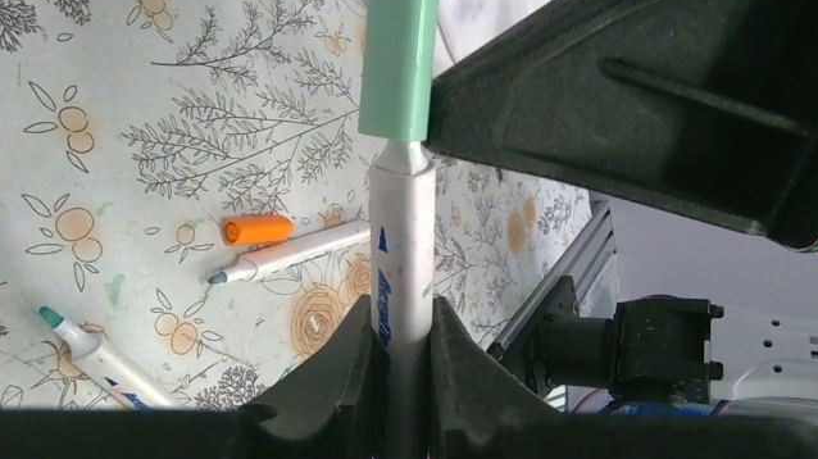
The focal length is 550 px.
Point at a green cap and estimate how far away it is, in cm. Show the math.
Location: (399, 45)
Edges: (366, 42), (434, 47)
Size in pixels = √((434 − 366)² + (47 − 42)²) = 68 px
Physical size ≈ 1.1 cm
Depth = focal length × physical size ÷ size in pixels = 550 × 1.1 ÷ 68 = 8.9 cm
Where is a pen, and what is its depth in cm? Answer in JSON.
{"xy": [401, 244], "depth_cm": 10.0}
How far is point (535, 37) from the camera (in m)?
0.100
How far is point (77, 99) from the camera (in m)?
0.193
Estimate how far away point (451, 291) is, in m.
0.399
